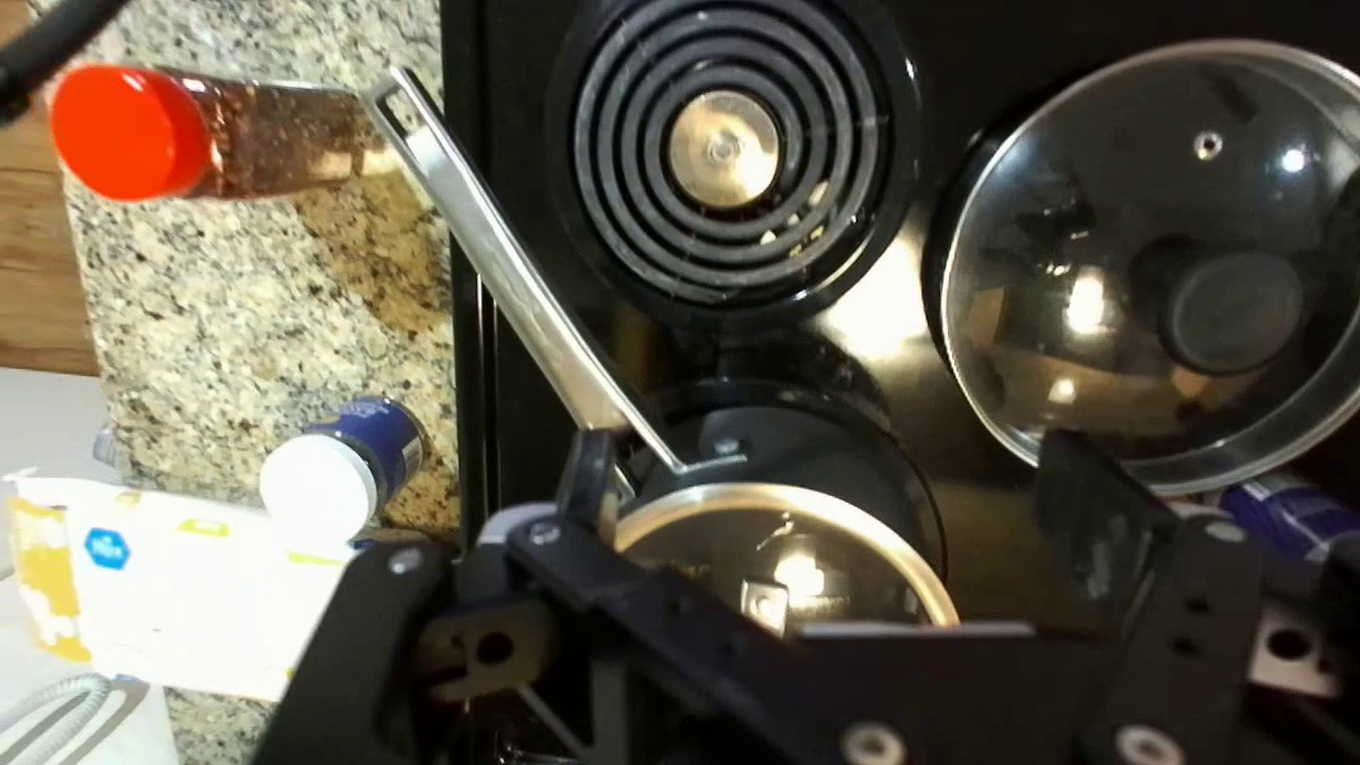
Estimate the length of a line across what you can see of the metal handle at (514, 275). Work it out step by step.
Actual span ≈ 15.8 cm
Opposite edges: (380, 83), (623, 430)
Apparent span = sqrt((623 - 380)^2 + (430 - 83)^2) = 424 px
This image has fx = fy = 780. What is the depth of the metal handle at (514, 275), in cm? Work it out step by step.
Distance from the camera = focal length * actual span / apparent span = 780 * 15.8 / 424 = 29.1 cm
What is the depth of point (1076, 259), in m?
0.390
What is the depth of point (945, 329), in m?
0.374
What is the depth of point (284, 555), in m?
0.500
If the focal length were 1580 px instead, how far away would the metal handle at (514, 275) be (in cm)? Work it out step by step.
Distance from the camera = focal length * actual span / apparent span = 1580 * 15.8 / 424 = 58.9 cm
